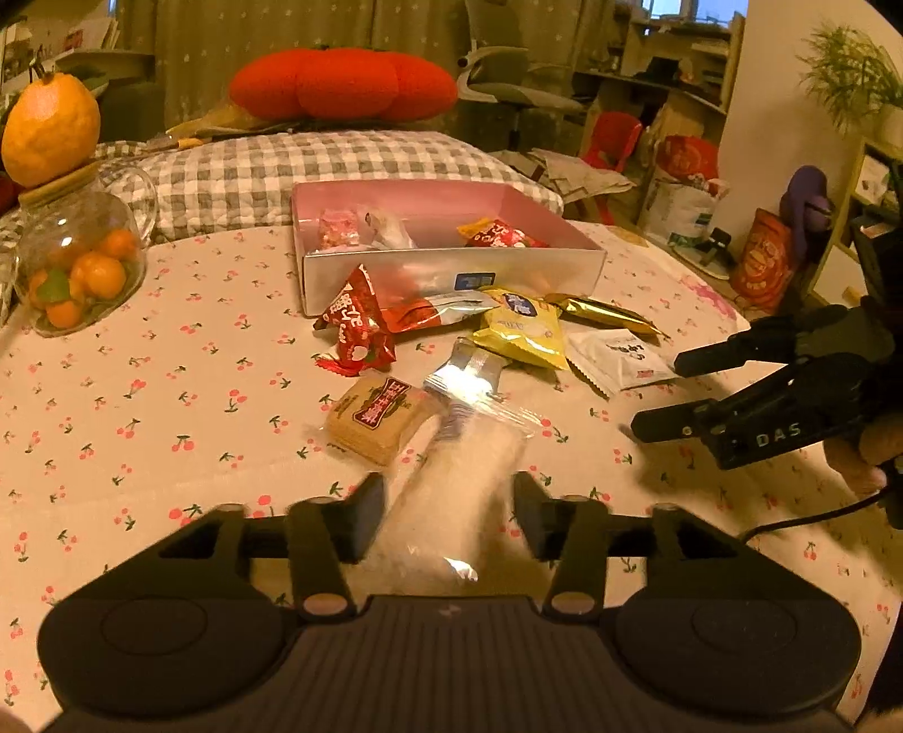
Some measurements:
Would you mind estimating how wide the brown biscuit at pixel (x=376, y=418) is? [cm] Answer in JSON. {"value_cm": 4.5}
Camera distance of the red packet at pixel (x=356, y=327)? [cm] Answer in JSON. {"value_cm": 23.7}
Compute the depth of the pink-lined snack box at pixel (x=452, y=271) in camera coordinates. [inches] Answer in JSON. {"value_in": 11.7}
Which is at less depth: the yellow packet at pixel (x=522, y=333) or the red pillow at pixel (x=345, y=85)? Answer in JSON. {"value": "yellow packet"}
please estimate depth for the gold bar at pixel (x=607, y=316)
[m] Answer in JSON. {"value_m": 0.307}
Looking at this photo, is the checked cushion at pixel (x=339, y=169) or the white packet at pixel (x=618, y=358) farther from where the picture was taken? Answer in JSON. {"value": "checked cushion"}
